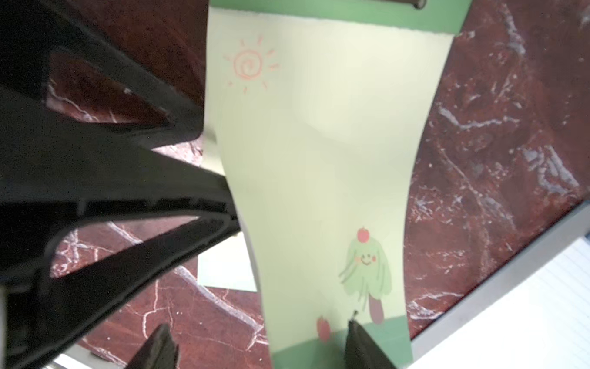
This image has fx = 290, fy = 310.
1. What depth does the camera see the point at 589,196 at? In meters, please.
From where the picture was taken, the point at 589,196 is about 0.169 meters away.
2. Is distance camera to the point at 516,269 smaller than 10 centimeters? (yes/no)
No
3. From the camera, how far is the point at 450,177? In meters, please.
The point at 450,177 sits 0.157 meters from the camera.
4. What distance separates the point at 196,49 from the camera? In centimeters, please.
The z-distance from the camera to the point at 196,49 is 12.0 centimeters.
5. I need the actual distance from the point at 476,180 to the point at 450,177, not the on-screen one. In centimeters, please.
The actual distance between the point at 476,180 and the point at 450,177 is close to 1.3 centimeters.
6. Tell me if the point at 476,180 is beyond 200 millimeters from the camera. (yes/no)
No
